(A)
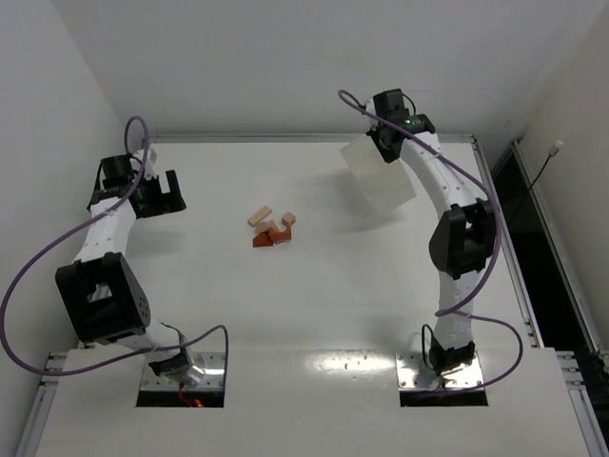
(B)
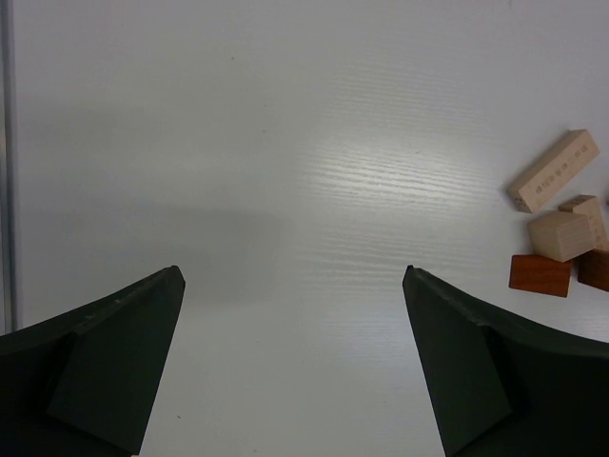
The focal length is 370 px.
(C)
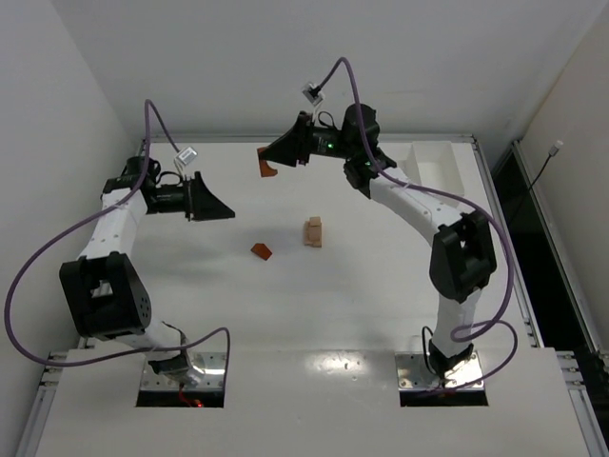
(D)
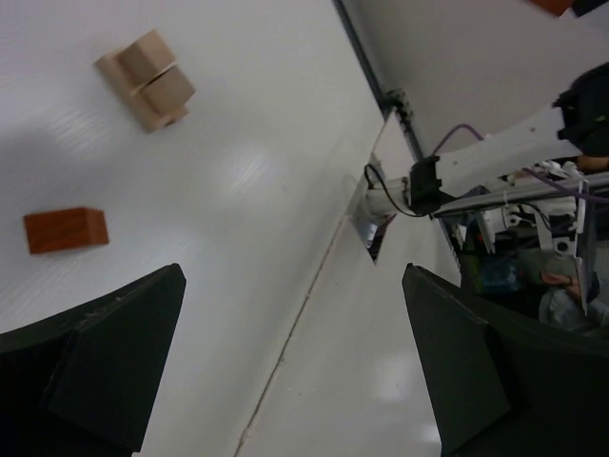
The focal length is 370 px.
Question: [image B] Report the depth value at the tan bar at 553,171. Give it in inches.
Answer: 11.5 inches

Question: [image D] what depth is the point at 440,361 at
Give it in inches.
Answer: 4.4 inches

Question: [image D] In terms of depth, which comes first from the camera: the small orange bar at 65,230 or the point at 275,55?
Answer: the small orange bar at 65,230

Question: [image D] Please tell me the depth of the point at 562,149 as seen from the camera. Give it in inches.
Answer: 18.8 inches

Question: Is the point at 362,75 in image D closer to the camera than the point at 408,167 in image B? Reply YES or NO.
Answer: NO

